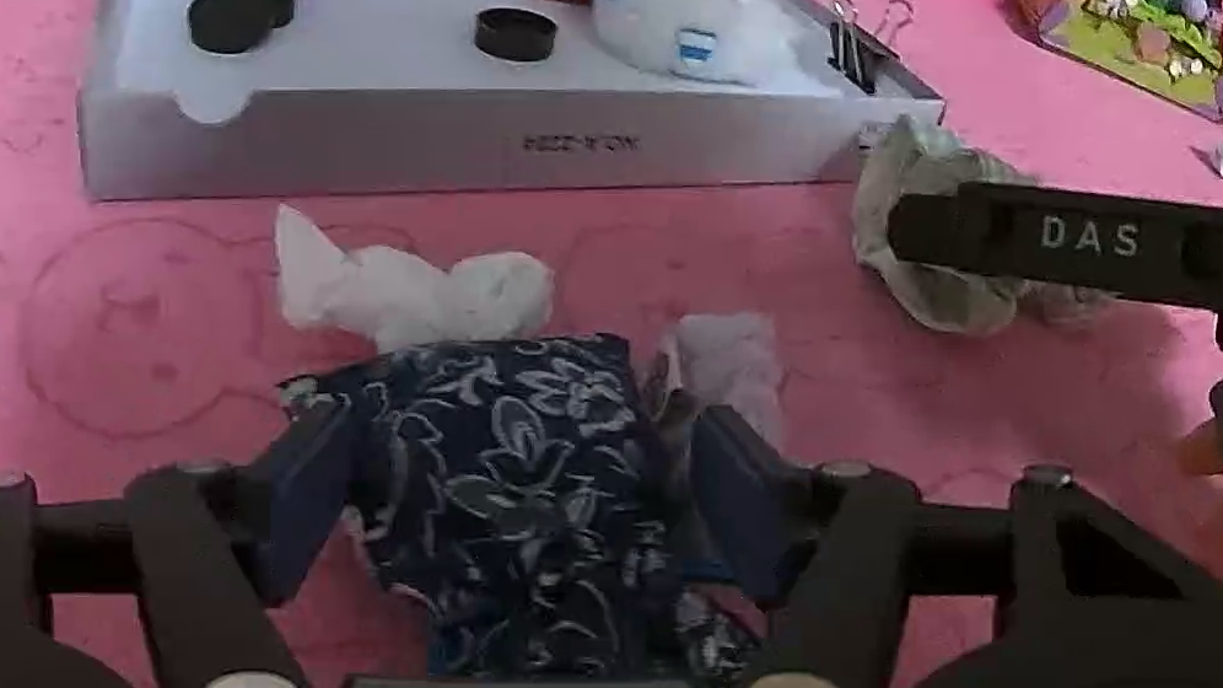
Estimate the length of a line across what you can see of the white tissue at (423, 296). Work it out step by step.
Real size: about 6.0 cm
Endpoints: (279, 268), (545, 321)
Size in the image = sqrt((545 - 279)^2 + (321 - 268)^2) = 271 px
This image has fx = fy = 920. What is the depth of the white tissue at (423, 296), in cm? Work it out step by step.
Depth = focal length * real size / size in the image = 920 * 6.0 / 271 = 20.4 cm
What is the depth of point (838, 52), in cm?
37.7
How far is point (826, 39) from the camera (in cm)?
38.9
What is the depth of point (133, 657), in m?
0.135
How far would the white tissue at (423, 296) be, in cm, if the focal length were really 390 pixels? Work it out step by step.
Depth = focal length * real size / size in the image = 390 * 6.0 / 271 = 8.6 cm
